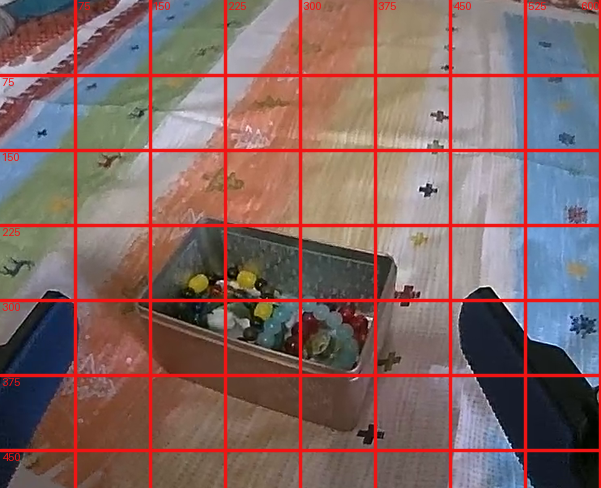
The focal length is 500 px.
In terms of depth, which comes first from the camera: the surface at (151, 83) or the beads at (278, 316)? beads at (278, 316)
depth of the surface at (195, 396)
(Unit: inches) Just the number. 12.5
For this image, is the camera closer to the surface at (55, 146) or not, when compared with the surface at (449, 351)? no
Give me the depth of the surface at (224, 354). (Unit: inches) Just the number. 11.1
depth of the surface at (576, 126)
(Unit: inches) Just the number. 18.9
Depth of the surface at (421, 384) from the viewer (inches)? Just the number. 12.1
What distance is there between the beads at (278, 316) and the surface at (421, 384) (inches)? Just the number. 4.3
